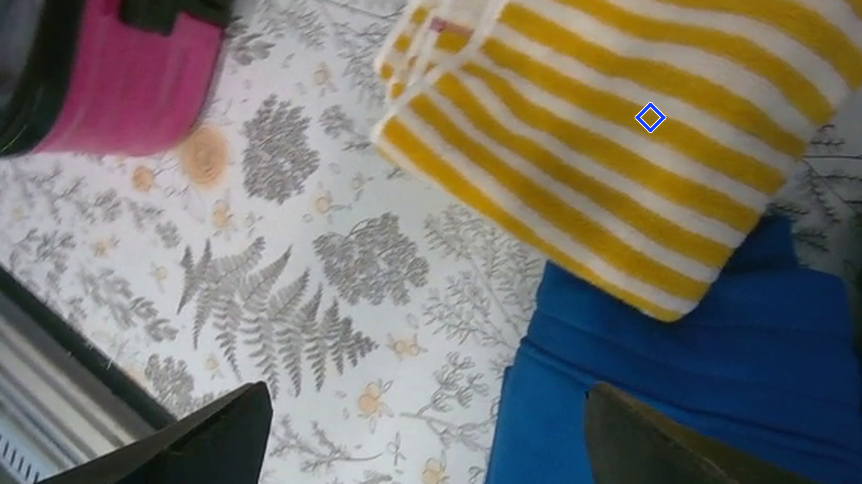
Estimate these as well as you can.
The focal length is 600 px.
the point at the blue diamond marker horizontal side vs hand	right
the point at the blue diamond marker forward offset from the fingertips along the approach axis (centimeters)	11.8
